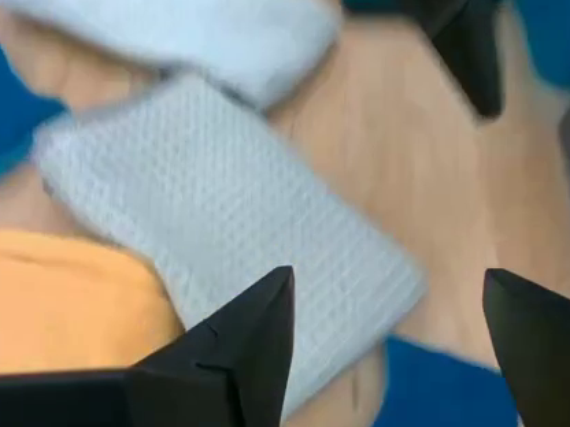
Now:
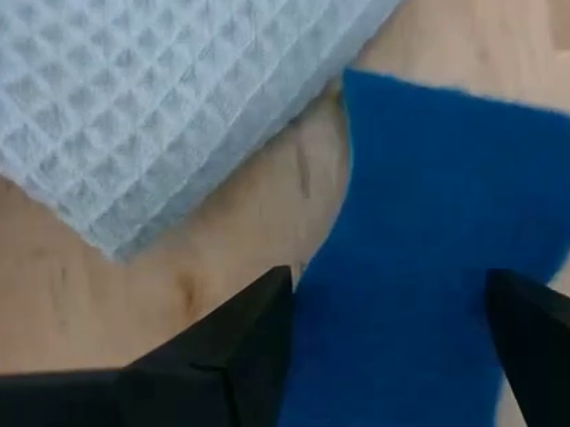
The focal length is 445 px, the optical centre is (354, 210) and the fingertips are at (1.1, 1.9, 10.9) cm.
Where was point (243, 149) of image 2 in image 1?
[323, 382]
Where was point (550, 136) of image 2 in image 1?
[498, 388]
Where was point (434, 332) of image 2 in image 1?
out of view
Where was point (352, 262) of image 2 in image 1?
out of view
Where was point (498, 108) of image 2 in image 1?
[468, 368]
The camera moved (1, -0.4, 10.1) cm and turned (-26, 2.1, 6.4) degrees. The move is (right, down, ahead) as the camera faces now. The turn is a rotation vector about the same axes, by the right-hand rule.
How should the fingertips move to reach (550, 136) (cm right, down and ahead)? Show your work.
In image 1: (498, 388)
Lens distortion: small
With the camera's turn undone = (498, 388) rotated by (26, -2.1, -6.4) degrees = (478, 162)
Shift in x = 478 - 550 = -72 px
Pixels from centre = 478 - 354 = 124 px
Depth = (focal length * move right - pixels from centre * move ahead) / shift = (445 * 1 - 124 * 10.1) / (-72) = (445 - 1252.4) / (-72) = -807.4 / (-72) = 11.2 cm
Right of the camera = (x - centre x) * depth / focal length = (550 - 354) * 11.2 / 445 = 4.9 cm
Down from the camera = (y - centre y) * depth / focal length = (136 - 210) * 11.2 / 445 = -1.9 cm
From the fingertips = (right, down, depth) - fingertips = (4.9, -1.9, 11.2) - (1.1, 1.9, 10.9) = (3.8, -3.8, 0.3) cm
Is that point where the fingertips would close? no
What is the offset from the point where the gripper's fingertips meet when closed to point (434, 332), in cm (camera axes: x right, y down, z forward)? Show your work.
In image 1: out of view, so can't triangulate
Depth ≈ 11.7 cm
Right of the camera = (x - centre x) * depth / focal length = (434 - 354) * 11.7 / 445 = 2.1 cm
Down from the camera = (y - centre y) * depth / focal length = (332 - 210) * 11.7 / 445 = 3.2 cm
From the fingertips = (right, down, depth) - fingertips = (2.1, 3.2, 11.7) - (1.1, 1.9, 10.9) = (1.0, 1.3, 0.8) cm
Is that point where the fingertips would close? maybe
